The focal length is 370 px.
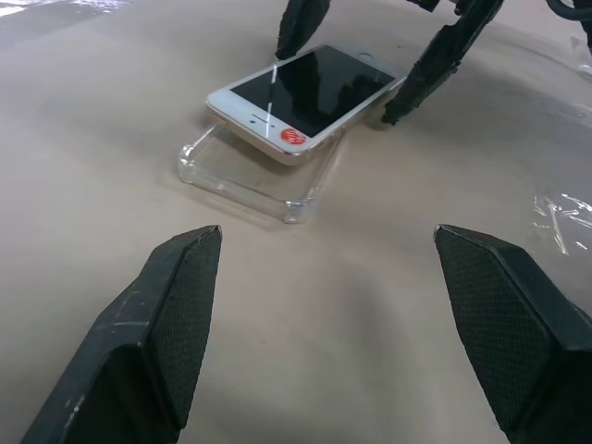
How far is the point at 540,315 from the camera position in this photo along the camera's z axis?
2.37 inches

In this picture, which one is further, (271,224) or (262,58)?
(262,58)

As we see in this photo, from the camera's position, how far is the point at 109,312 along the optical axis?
0.062 meters

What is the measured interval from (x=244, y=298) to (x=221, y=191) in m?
0.048

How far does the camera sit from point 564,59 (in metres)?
0.315

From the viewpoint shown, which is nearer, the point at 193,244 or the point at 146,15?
the point at 193,244

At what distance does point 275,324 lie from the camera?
0.108 metres

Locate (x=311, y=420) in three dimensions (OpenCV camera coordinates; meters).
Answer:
(0.004, 0.050, 0.092)

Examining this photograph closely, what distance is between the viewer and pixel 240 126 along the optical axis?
0.156m

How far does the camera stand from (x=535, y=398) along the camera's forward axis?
6.1 centimetres

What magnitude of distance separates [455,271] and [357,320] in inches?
1.40

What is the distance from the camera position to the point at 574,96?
265 millimetres

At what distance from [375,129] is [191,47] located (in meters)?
0.116

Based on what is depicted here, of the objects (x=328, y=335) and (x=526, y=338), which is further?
(x=328, y=335)

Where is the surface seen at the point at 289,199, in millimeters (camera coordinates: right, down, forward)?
(-3, -9, 146)

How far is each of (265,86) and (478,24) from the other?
0.100 metres

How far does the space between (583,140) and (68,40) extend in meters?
0.304

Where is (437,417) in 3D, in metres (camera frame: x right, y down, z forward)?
(0.038, 0.052, 0.096)

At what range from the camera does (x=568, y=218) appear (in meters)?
0.168

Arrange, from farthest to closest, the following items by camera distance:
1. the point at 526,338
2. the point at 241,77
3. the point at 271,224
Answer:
the point at 241,77 > the point at 271,224 > the point at 526,338

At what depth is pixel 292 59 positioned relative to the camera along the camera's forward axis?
0.201 metres

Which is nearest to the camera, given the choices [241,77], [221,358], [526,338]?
[526,338]
